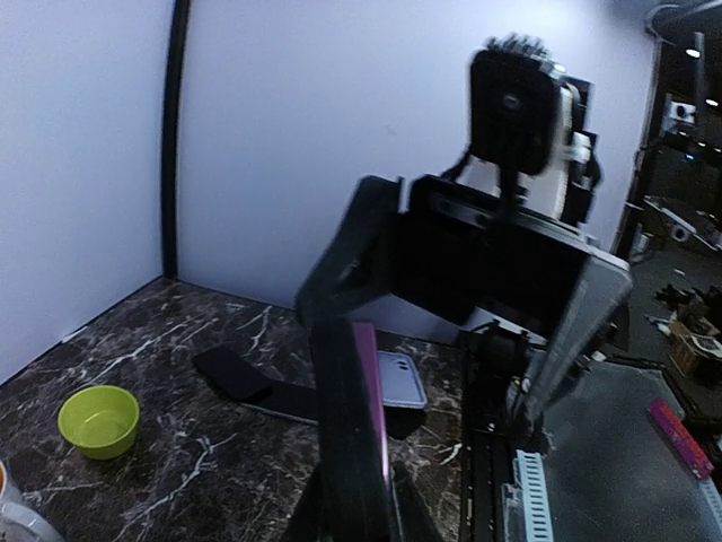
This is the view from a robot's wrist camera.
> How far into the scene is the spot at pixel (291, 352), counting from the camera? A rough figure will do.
27 inches
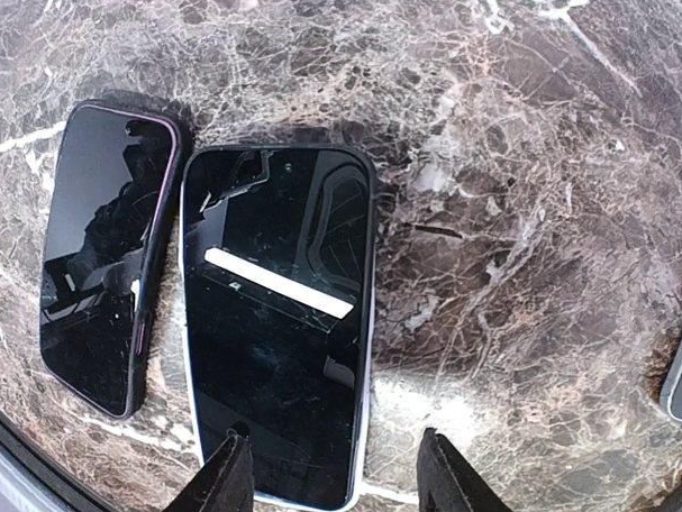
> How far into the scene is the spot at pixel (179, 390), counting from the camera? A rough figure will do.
6 inches
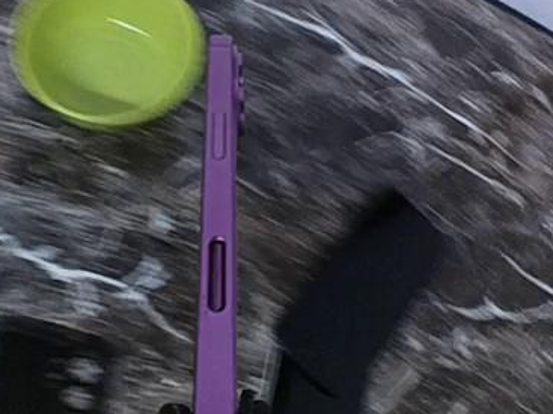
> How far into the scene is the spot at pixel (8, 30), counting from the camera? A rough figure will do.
12 inches
